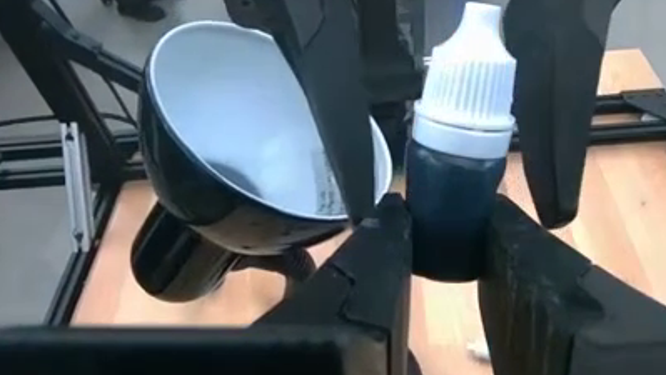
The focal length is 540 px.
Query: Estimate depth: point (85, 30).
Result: 260.0 cm
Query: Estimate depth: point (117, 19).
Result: 265.3 cm
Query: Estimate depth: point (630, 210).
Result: 60.0 cm
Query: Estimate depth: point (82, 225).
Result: 68.6 cm
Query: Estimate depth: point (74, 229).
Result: 68.7 cm
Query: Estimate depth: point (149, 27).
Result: 257.8 cm
